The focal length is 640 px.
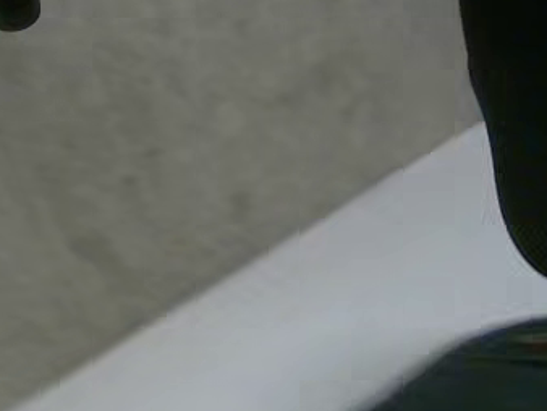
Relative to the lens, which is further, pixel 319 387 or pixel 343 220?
pixel 343 220

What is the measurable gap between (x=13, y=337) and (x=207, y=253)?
233mm

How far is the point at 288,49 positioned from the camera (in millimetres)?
791

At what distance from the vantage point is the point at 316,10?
0.81 metres

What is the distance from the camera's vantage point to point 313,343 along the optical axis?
0.53 metres

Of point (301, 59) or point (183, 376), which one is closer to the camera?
point (183, 376)

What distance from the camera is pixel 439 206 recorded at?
0.75 m

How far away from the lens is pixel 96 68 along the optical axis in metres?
0.65

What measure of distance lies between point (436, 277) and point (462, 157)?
0.32 meters

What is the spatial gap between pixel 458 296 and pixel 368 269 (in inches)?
4.37

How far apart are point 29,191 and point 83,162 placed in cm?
6.4

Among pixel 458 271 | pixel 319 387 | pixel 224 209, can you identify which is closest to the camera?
pixel 319 387

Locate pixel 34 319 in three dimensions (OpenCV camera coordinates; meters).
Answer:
(-0.240, 0.115, 0.616)

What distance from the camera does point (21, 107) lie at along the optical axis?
0.61 m

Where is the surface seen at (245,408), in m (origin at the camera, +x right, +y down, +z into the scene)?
(-0.021, 0.148, 0.463)

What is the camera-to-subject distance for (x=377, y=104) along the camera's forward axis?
0.88 m

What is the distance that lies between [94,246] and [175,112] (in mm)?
175

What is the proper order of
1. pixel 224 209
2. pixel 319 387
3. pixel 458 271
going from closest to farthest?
pixel 319 387
pixel 458 271
pixel 224 209

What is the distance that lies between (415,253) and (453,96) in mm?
382

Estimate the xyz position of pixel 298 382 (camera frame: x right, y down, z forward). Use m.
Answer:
(0.018, 0.132, 0.478)

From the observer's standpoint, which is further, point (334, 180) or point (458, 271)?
point (334, 180)

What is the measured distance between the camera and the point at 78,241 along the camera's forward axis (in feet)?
2.10

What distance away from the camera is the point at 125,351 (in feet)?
2.11
